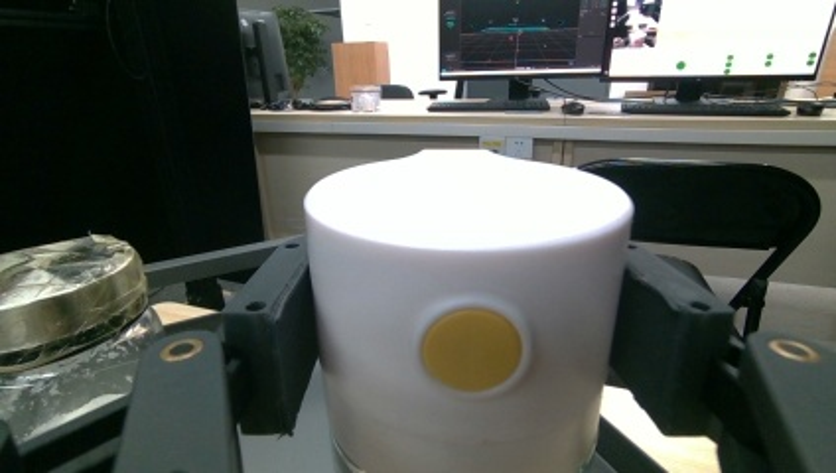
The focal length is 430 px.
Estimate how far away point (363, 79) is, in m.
4.04
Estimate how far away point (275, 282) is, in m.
0.08
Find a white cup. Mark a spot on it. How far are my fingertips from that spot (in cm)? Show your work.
Where the fingertips would meet: pixel (449, 269), depth ~ 11.2 cm
White cup: pixel (468, 241), depth ~ 6.2 cm
Forward = object depth - fingertip depth = 6.2 - 11.2 = -5.0 cm
Right of the fingertips ~ -0.1 cm
Down from the fingertips ~ -0.8 cm
Total distance = sqrt(forward**2 + right**2 + down**2) = sqrt((-5.0)**2 + (-0.1)**2 + (-0.8)**2) = 5.1 cm
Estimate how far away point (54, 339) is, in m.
0.14
